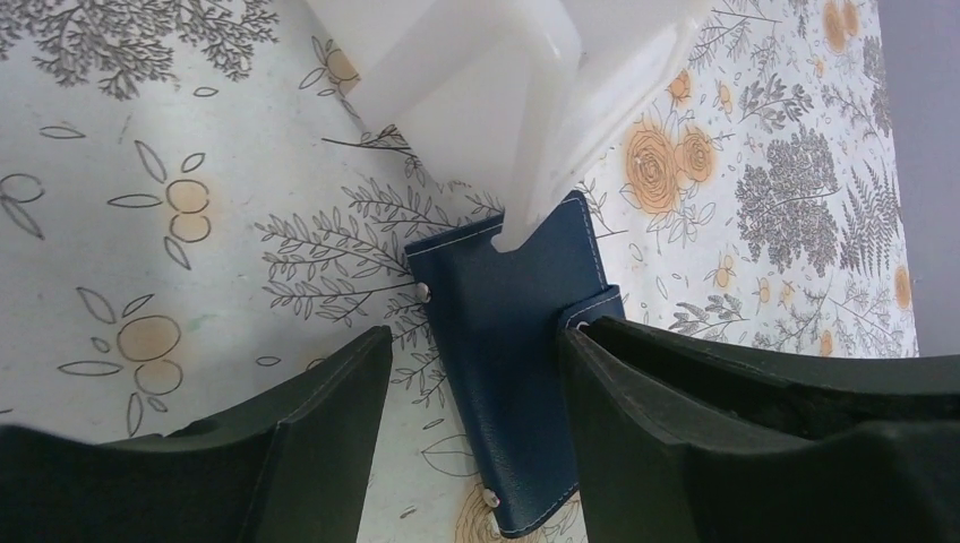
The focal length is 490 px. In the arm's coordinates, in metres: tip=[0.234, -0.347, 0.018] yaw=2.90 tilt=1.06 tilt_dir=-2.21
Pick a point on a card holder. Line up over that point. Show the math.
Card holder: at (508, 296)
Going straight down, the gripper lands at: (471, 337)
Error right in the image ≈ 0.014 m
Error up in the image ≈ 0.013 m
Image right, in the arm's axes = (cos(yaw), sin(yaw)) = (cos(2.90), sin(2.90)) = (-0.971, 0.239)
Image up, in the arm's axes = (-sin(yaw), cos(yaw)) = (-0.239, -0.971)
Move = error right · image right + error up · image up = 0.014 · (-0.971, 0.239) + 0.013 · (-0.239, -0.971) = (-0.017, -0.009) m
Target = tip + move = (0.234, -0.347) + (-0.017, -0.009) = (0.217, -0.356) m
Length of the move = √((-0.017)² + (-0.009)²) = 0.019 m
Lined up before moving (within 0.02 m)? 0.019 < 0.02, so yes
